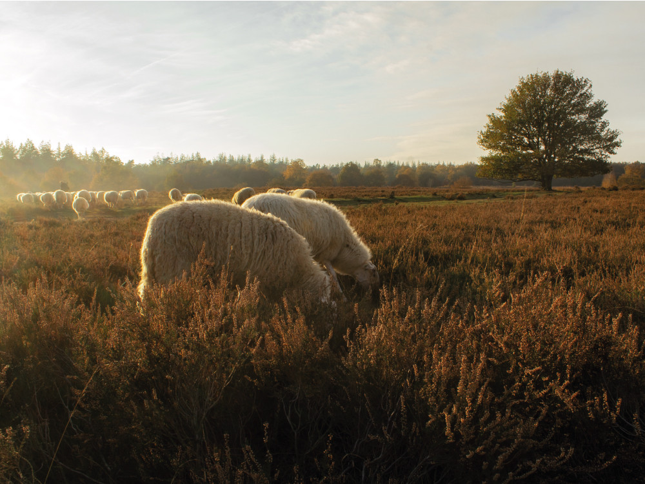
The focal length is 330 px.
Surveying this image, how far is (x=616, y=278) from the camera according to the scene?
398 centimetres

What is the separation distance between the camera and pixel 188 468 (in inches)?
57.2

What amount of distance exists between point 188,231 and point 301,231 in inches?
81.2

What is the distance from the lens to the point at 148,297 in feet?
7.59

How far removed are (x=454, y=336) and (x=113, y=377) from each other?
1.93 m

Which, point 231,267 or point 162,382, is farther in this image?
point 231,267

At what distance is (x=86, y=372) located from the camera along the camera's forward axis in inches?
70.1

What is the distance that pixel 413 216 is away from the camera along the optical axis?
1106cm

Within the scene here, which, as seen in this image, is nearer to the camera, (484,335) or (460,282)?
(484,335)

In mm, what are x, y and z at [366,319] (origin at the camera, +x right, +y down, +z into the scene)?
(367, 640, 2723)

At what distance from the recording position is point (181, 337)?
1761 millimetres

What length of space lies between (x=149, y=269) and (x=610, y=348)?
12.2 ft

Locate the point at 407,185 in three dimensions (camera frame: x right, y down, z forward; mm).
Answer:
(17352, -11459, 66625)

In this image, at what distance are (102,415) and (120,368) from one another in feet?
0.70

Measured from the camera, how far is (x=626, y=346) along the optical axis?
71.9 inches

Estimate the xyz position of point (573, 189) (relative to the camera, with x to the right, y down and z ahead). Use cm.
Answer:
(2241, -470, 2934)

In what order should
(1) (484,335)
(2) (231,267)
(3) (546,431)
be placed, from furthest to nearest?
(2) (231,267), (1) (484,335), (3) (546,431)

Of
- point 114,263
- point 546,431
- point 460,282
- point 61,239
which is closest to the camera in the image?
point 546,431

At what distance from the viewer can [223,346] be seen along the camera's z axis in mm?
1778

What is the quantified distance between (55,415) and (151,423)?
675 millimetres

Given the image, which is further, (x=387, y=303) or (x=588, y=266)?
(x=588, y=266)

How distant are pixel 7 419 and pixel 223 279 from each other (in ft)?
4.23

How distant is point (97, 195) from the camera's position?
2888cm
